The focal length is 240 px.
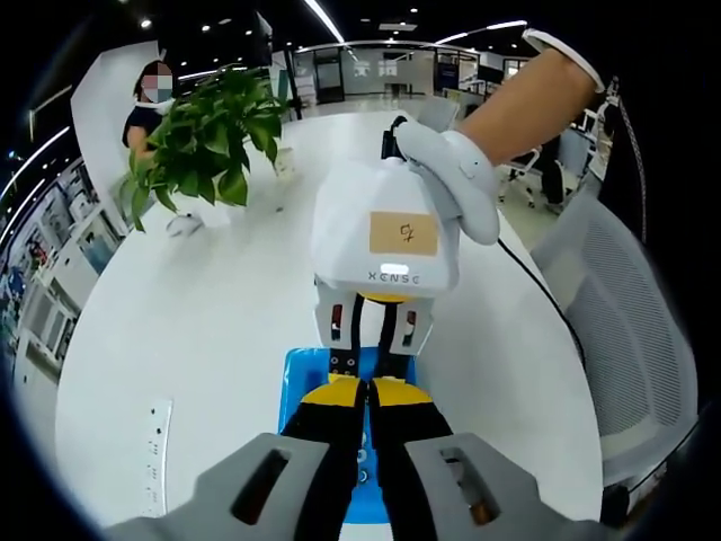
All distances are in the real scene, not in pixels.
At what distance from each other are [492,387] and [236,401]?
0.300 meters

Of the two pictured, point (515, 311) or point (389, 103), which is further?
point (389, 103)

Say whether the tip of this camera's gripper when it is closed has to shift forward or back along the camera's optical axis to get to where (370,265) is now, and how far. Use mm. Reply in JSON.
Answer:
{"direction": "back", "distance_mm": 27}

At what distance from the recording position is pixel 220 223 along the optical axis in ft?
1.543

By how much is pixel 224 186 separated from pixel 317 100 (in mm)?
6223

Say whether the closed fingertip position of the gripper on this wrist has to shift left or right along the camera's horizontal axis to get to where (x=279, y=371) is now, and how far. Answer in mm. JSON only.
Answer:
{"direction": "left", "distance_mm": 105}

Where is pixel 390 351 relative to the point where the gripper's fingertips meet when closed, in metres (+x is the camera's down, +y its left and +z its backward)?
(-0.002, -0.015, -0.049)

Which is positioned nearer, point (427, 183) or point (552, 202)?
point (427, 183)

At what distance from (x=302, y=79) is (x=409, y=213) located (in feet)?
21.598

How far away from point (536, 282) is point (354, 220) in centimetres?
36.2

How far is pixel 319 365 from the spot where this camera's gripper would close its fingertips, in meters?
0.139

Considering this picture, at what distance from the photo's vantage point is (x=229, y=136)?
0.279 metres

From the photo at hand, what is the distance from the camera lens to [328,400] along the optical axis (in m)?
0.081

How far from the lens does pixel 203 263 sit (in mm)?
393

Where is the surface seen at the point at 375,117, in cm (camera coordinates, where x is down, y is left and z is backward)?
(-85.9, -5.8, -112.2)

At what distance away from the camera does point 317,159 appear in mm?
686

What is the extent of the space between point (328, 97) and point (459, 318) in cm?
643.8

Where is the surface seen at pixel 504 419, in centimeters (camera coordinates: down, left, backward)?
(16.2, -15.3, -19.2)

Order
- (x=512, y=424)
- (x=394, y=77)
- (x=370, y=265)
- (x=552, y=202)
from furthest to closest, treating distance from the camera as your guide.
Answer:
(x=394, y=77) → (x=552, y=202) → (x=512, y=424) → (x=370, y=265)

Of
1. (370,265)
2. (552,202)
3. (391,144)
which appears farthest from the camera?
(552,202)

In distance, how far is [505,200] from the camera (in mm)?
1765

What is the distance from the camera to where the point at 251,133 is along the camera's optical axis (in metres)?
0.355

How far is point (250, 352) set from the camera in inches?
10.60

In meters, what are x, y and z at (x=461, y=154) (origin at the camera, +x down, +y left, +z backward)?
(-0.045, -0.037, -0.078)

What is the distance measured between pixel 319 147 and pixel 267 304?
694 mm

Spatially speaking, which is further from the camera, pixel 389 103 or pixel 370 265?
pixel 389 103

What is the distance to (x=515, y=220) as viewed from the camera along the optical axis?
5.148ft
